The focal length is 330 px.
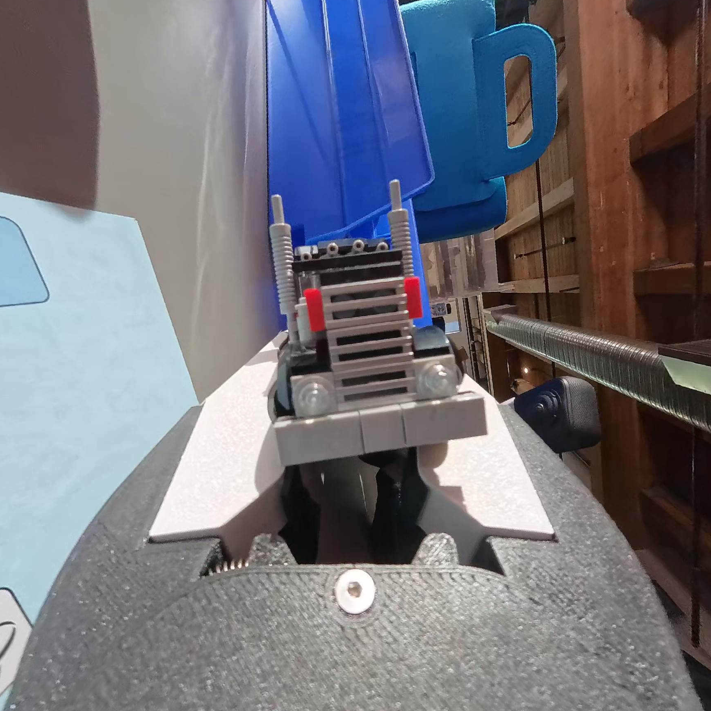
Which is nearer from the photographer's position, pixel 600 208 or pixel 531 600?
pixel 531 600

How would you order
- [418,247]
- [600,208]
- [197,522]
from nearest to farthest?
[197,522], [418,247], [600,208]

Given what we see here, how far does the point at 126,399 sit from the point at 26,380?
0.075 feet

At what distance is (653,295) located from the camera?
3.381 meters

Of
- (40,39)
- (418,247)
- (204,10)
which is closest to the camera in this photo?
(40,39)

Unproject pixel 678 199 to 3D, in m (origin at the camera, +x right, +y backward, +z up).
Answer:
(2.964, -3.123, 1.429)

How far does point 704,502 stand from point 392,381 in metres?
4.617

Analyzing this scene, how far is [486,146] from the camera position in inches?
20.17

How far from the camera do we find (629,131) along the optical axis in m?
3.185

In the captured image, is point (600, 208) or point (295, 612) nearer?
point (295, 612)

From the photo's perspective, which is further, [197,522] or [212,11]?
[212,11]

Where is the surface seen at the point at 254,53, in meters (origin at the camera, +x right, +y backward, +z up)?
(-0.071, -0.241, 0.211)

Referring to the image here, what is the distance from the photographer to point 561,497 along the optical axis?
67 mm

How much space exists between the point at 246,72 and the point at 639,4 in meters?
4.657

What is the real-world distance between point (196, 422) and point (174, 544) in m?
0.033

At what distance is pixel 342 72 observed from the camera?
22.6 centimetres

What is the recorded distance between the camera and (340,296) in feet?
0.251

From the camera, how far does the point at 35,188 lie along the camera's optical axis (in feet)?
0.245

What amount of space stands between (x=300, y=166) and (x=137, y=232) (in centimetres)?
14.4

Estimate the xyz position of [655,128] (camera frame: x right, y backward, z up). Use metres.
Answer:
(2.513, -2.875, 1.899)

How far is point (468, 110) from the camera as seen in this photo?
1.652 feet

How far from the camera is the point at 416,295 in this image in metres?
0.083

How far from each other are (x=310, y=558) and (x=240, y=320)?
5.19 inches
